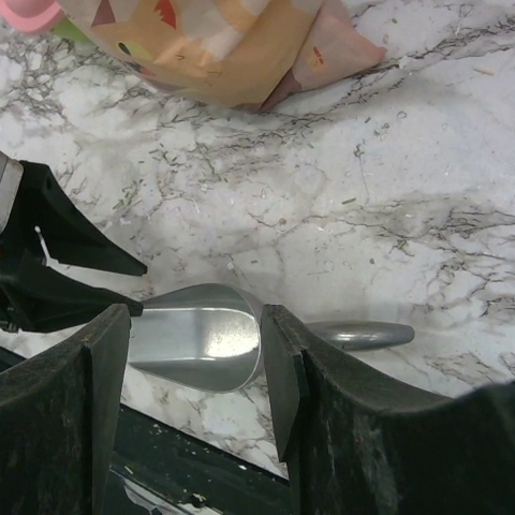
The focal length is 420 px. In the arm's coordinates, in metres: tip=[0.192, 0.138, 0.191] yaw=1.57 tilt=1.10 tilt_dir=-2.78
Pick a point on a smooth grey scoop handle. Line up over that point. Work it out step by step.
Smooth grey scoop handle: pixel (349, 337)
Spot straight below the gripper: (345, 305)
Gap right in the image ≈ 0.015 m
Gap up in the image ≈ -0.018 m
Image right, in the arm's axes = (cos(yaw), sin(yaw)) = (cos(1.57), sin(1.57)) = (0.001, 1.000)
Image up, in the arm's axes = (-sin(yaw), cos(yaw)) = (-1.000, 0.001)
Move = gap right × image right + gap up × image up = 0.015 × (0.001, 1.000) + (-0.018) × (-1.000, 0.001) = (0.018, 0.015) m
New position = tip + move = (0.192, 0.138) + (0.018, 0.015) = (0.210, 0.153) m
Length of the move = √(0.018² + 0.015²) = 0.023 m
Lined up before moving (within 0.02 m)? 0.023 ≥ 0.02, so no
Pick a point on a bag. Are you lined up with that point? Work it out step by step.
Bag: pixel (245, 54)
Spot straight below the gripper: (345, 305)
Gap right in the image ≈ -0.026 m
Gap up in the image ≈ 0.151 m
Image right, in the arm's axes = (cos(yaw), sin(yaw)) = (cos(1.57), sin(1.57)) = (0.001, 1.000)
Image up, in the arm's axes = (-sin(yaw), cos(yaw)) = (-1.000, 0.001)
Move = gap right × image right + gap up × image up = -0.026 × (0.001, 1.000) + 0.151 × (-1.000, 0.001) = (-0.151, -0.026) m
New position = tip + move = (0.192, 0.138) + (-0.151, -0.026) = (0.041, 0.112) m
Length of the move = √((-0.151)² + (-0.026)²) = 0.153 m
Lined up (within 0.02 m)? 0.153 ≥ 0.02, so no
